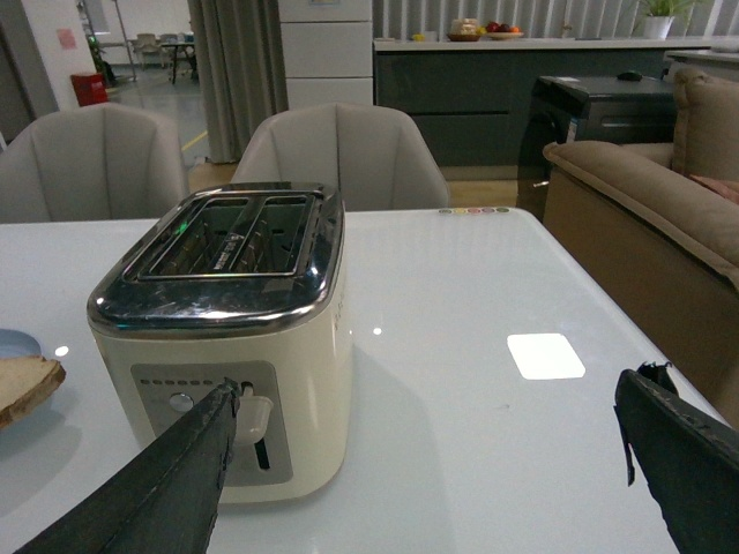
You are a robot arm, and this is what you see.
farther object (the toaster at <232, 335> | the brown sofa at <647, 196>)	the brown sofa
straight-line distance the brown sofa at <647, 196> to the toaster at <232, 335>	131.3 centimeters
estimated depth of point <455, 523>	35.0 centimeters
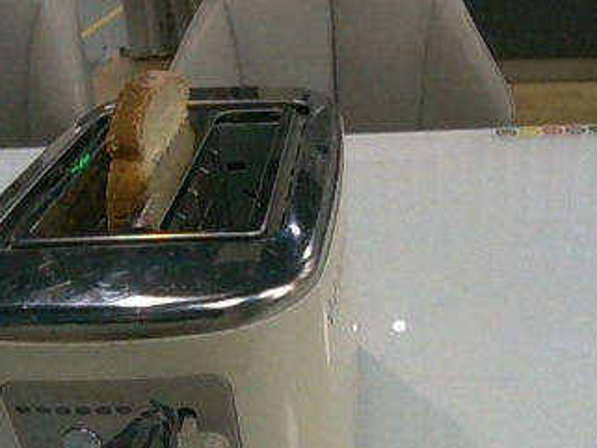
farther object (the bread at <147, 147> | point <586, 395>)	point <586, 395>
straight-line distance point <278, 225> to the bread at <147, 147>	8.4 centimeters
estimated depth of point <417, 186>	75.7 centimeters
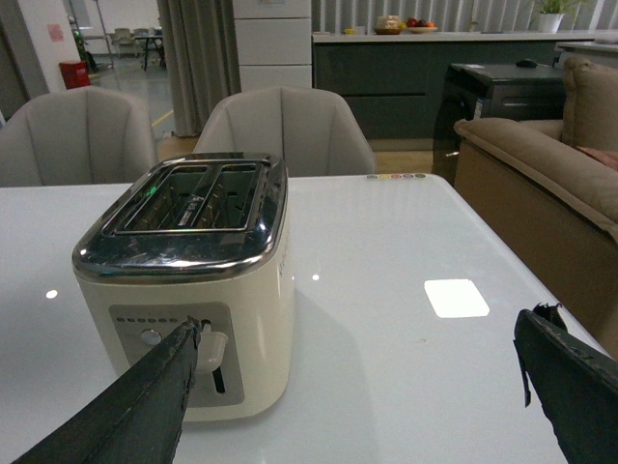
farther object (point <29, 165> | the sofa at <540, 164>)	the sofa at <540, 164>
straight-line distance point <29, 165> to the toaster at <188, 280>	106.9 centimeters
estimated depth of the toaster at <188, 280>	25.3 centimeters
